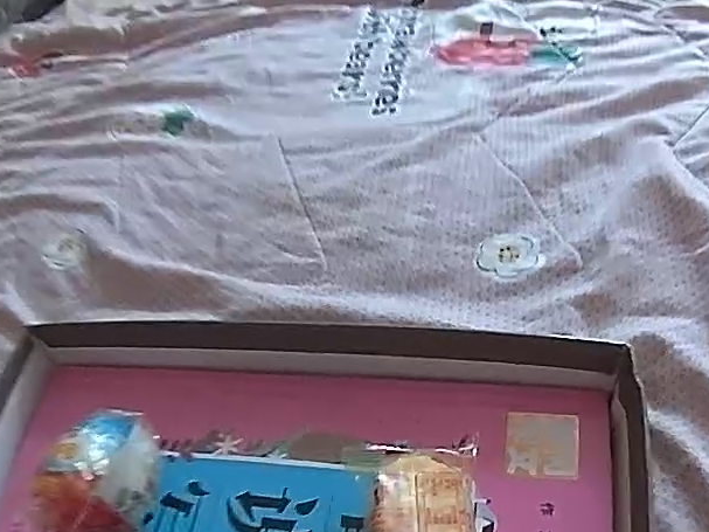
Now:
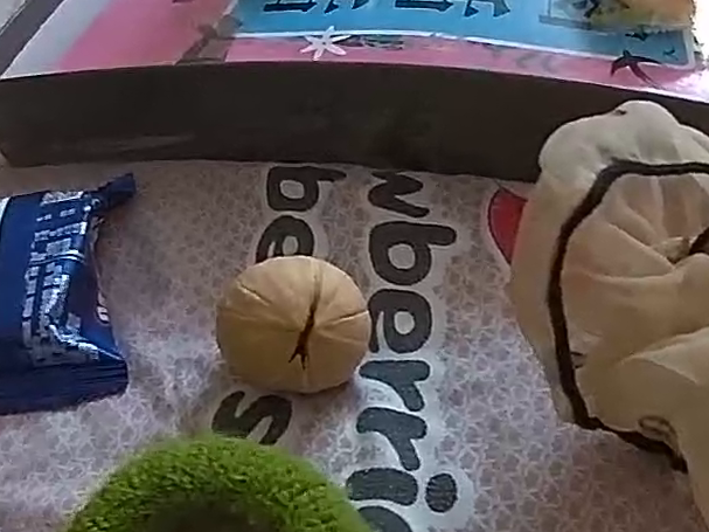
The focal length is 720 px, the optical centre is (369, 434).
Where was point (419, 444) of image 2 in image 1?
out of view
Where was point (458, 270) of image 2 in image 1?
out of view
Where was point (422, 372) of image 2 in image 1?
out of view
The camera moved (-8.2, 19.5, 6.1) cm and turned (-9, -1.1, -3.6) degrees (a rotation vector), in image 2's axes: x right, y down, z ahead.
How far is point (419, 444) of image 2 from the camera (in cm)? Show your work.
Match in image 1: out of view, so can't triangulate
Depth ≈ 14.7 cm
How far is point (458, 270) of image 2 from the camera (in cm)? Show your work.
Match in image 1: out of view, so can't triangulate
Depth ≈ 17.2 cm
